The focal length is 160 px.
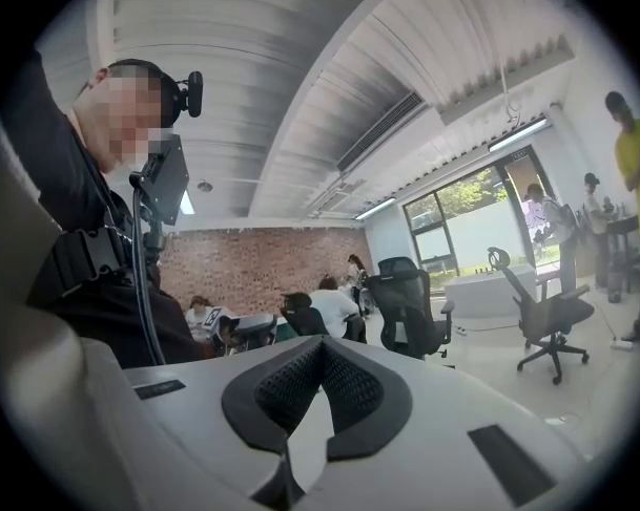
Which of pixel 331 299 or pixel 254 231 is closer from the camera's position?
pixel 331 299

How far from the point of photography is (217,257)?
340.7 centimetres

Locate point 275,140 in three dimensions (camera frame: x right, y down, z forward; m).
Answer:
(-0.616, -1.608, 1.850)

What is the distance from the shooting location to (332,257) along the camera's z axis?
5216 millimetres

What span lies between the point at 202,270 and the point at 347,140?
409.0 centimetres

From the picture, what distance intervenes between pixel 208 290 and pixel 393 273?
3.778m

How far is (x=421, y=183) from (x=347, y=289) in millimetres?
3909

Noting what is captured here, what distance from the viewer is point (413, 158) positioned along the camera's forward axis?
3078 millimetres

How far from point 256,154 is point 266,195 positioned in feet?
4.239

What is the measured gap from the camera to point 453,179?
3.567 metres

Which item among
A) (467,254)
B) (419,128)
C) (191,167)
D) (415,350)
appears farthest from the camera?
(467,254)

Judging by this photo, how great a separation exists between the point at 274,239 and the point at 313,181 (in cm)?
190.8

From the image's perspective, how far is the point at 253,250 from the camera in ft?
12.883

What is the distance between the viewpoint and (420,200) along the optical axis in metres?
4.577

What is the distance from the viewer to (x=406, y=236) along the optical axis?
4.878 meters

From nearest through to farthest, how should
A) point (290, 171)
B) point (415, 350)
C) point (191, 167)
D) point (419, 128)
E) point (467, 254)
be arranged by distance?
point (415, 350)
point (419, 128)
point (191, 167)
point (290, 171)
point (467, 254)

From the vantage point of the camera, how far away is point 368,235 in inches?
244.49

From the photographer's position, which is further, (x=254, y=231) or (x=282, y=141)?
(x=254, y=231)

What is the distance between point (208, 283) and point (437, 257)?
644.0cm

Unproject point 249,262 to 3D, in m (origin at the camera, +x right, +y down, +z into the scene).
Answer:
(-1.787, 0.193, 3.808)

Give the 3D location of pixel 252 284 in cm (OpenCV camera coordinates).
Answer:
(-167.7, 74.1, 373.5)

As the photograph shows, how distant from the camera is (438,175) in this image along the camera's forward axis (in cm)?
356.8

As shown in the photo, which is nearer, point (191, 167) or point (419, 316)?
point (419, 316)
